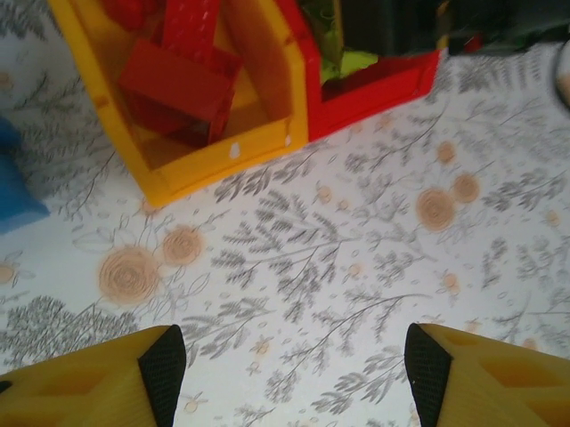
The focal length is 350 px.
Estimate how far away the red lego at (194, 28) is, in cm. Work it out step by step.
Physical size ≈ 3.1 cm
Endpoints: (164, 24), (214, 31)
Apparent size = √((214 - 164)² + (31 - 24)²) = 50 px
Distance from the camera = focal length · physical size / apparent size = 350 · 3.1 / 50 = 21.7 cm
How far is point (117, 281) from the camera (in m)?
0.244
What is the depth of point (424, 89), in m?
0.284
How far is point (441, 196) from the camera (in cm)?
31.7
